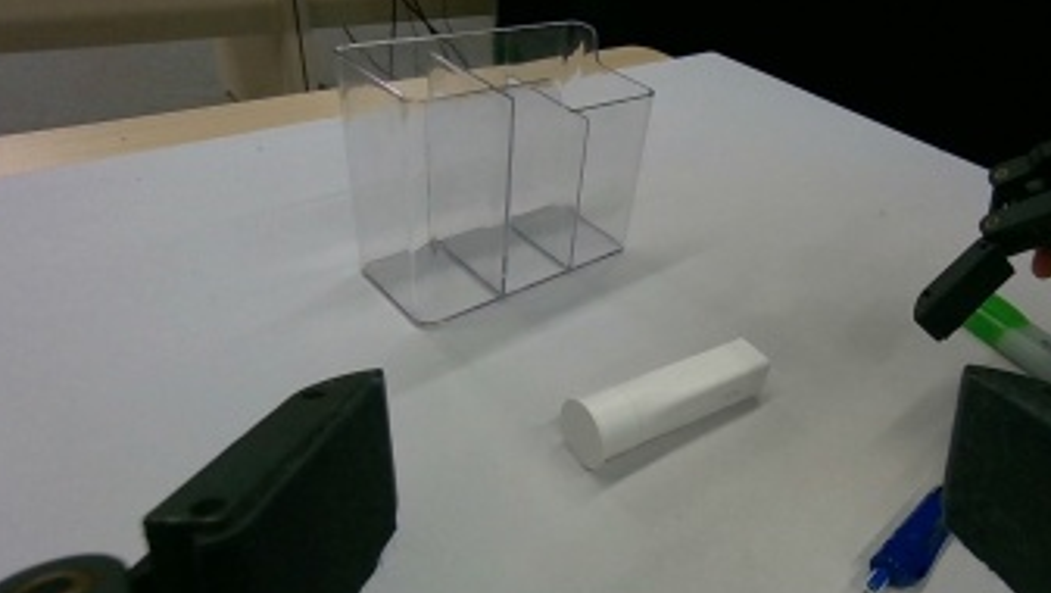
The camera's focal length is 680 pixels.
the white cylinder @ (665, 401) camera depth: 25 cm
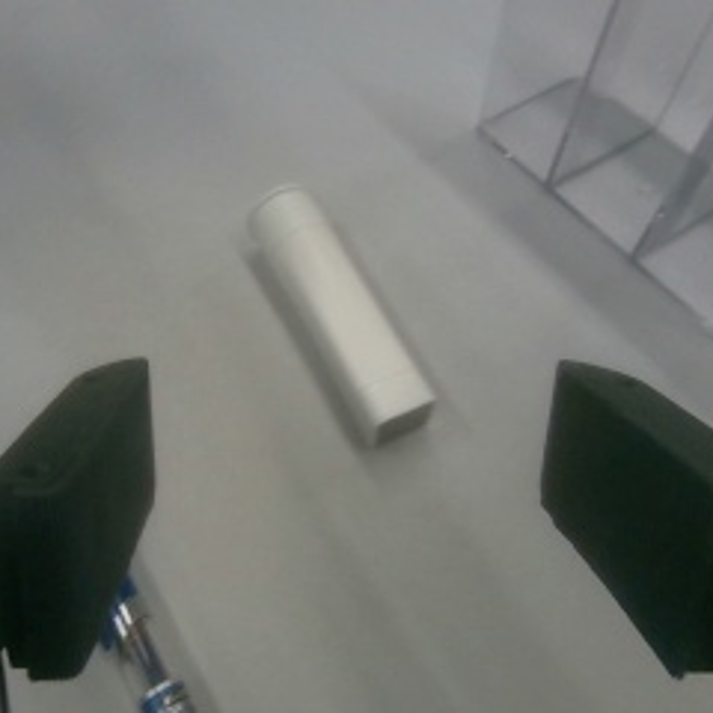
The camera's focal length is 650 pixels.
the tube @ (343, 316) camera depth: 19 cm
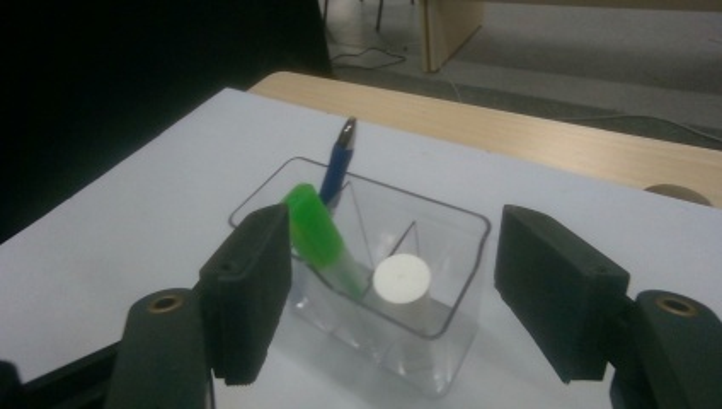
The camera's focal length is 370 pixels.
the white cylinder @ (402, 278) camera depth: 17 cm
